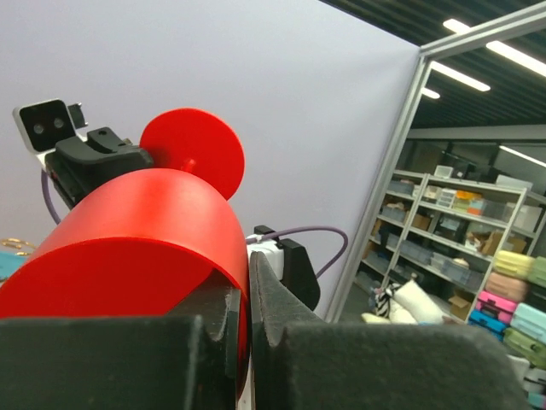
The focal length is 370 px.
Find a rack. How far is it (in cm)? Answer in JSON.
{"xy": [519, 196], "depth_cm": 364.7}
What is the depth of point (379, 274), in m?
4.74
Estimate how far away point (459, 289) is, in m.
3.97
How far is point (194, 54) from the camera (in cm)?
76.7
